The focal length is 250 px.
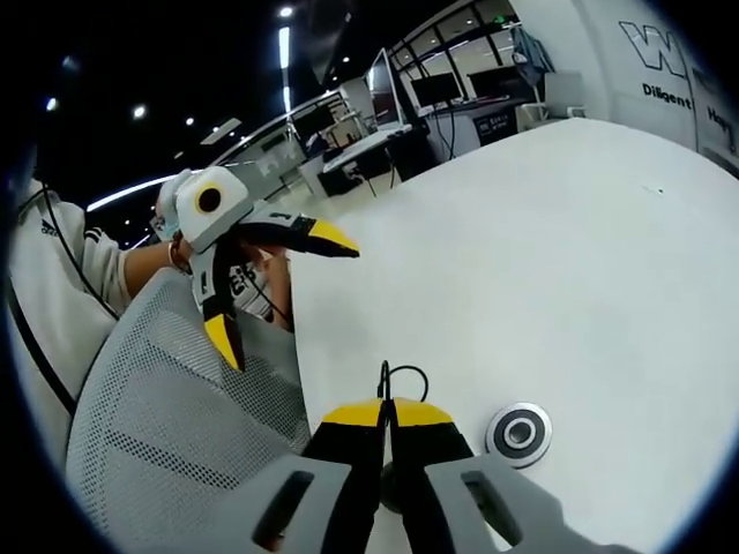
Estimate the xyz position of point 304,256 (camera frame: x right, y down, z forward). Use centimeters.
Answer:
(-14.7, -5.4, 45.9)

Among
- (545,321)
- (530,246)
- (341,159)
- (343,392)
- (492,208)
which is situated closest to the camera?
(545,321)

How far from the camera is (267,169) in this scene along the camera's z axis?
456.2 centimetres

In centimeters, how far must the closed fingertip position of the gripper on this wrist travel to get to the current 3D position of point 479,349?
9.1

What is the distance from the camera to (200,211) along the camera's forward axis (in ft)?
0.574

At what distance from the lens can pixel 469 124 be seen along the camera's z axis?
156.0cm

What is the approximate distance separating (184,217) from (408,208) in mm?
353

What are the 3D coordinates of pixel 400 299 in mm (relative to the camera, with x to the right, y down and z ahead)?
(21, 16, 259)

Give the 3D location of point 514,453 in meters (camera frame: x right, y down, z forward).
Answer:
(0.075, 0.094, 0.097)

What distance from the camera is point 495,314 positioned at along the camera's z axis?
7.62 inches

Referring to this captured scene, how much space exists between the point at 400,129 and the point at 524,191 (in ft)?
1.246

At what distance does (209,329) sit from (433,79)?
282.9cm

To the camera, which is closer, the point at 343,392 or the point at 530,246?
the point at 343,392

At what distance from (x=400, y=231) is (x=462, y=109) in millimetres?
1982

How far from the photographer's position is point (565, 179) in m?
0.292

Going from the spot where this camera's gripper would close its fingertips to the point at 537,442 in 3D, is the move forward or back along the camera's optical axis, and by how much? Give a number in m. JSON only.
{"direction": "back", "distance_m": 0.031}

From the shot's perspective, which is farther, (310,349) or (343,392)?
(310,349)

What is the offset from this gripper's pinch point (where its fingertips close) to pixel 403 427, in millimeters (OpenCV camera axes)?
(4, -11, -49)

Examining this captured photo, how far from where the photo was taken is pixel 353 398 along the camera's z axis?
0.192 metres

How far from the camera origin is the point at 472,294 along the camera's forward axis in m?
0.220

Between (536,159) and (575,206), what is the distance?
216mm

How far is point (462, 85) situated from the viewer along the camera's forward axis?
2740mm

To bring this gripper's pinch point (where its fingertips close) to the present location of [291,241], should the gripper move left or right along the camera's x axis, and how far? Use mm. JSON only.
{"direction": "left", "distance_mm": 84}

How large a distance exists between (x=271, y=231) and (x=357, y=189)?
10.904ft

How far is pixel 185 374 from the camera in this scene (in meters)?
0.165

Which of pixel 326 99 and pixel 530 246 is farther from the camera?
pixel 326 99

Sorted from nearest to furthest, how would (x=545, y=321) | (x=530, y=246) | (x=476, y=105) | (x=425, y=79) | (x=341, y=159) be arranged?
(x=545, y=321) → (x=530, y=246) → (x=341, y=159) → (x=476, y=105) → (x=425, y=79)
